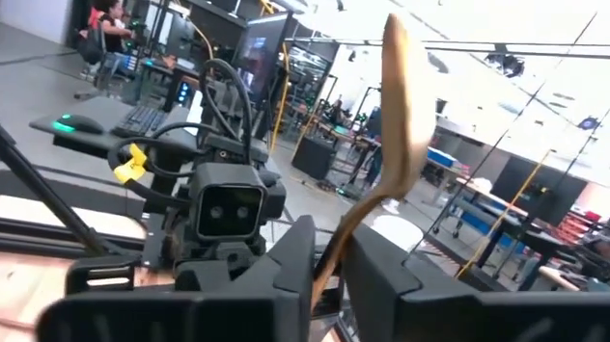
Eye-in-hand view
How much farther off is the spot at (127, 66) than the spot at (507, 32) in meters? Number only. 0.49
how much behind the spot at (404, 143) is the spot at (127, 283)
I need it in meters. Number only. 0.12
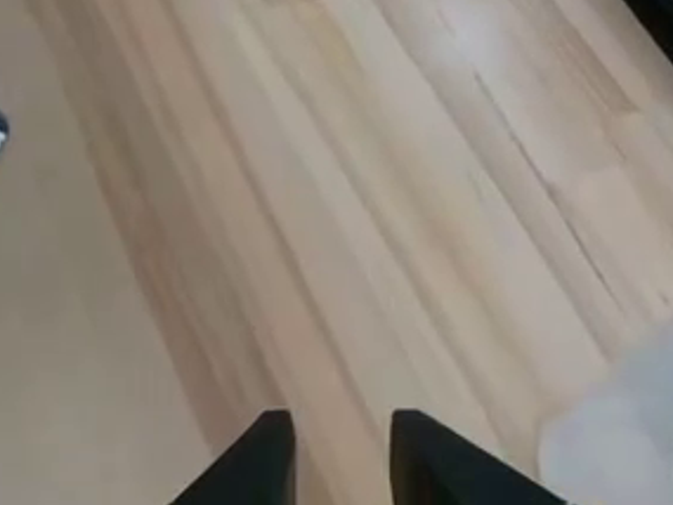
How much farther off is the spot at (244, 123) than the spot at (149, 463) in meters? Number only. 0.07
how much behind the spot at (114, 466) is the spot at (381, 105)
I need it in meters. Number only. 0.10
